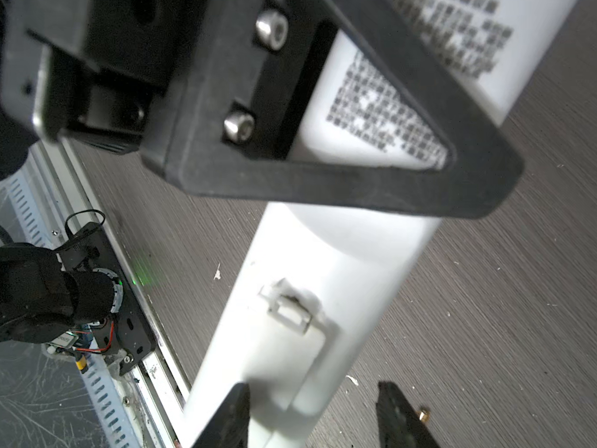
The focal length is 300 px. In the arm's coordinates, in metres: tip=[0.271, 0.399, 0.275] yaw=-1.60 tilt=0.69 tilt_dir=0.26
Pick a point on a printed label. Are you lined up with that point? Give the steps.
Printed label: pixel (393, 109)
Spot straight below the gripper: (313, 396)
Offset right in the image ≈ 0.028 m
Offset up in the image ≈ 0.073 m
Image right, in the arm's axes = (cos(yaw), sin(yaw)) = (cos(-1.60), sin(-1.60)) = (-0.029, -1.000)
Image up, in the arm's axes = (-sin(yaw), cos(yaw)) = (1.000, -0.029)
Move = offset right · image right + offset up · image up = 0.028 · (-0.029, -1.000) + 0.073 · (1.000, -0.029) = (0.072, -0.030) m
New position = tip + move = (0.271, 0.399) + (0.072, -0.030) = (0.343, 0.369) m
Distance to move = √(0.072² + (-0.030)²) = 0.078 m
Lined up (within 0.02 m)? 0.078 ≥ 0.02, so no
